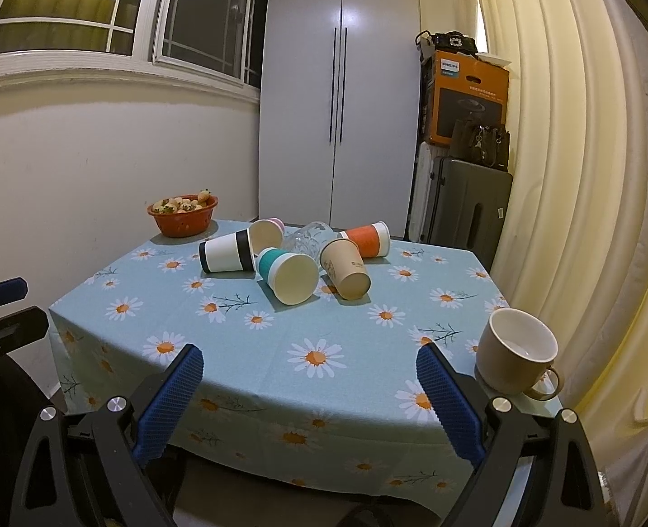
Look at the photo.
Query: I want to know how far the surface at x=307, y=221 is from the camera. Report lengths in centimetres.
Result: 185.4 centimetres
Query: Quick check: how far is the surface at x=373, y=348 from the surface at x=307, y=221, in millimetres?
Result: 1587 millimetres
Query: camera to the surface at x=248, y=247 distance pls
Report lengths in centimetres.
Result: 44.2 centimetres
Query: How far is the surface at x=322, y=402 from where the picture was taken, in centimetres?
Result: 24.8 centimetres
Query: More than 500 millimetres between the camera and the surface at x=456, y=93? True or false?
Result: True
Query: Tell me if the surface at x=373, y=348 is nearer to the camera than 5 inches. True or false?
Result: False
